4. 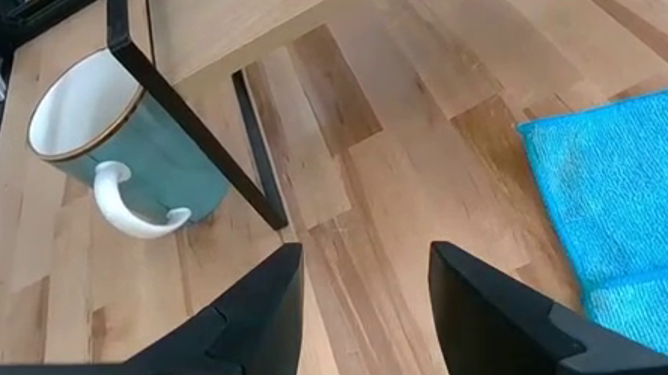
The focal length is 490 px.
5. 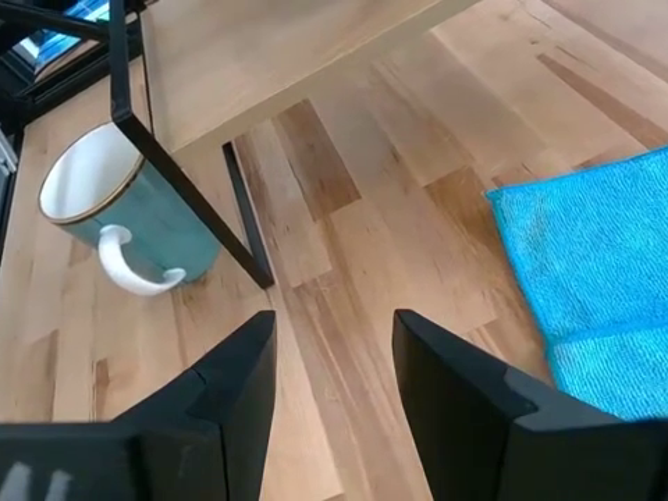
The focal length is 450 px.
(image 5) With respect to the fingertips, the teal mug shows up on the left side of the frame.
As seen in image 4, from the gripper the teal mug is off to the left.
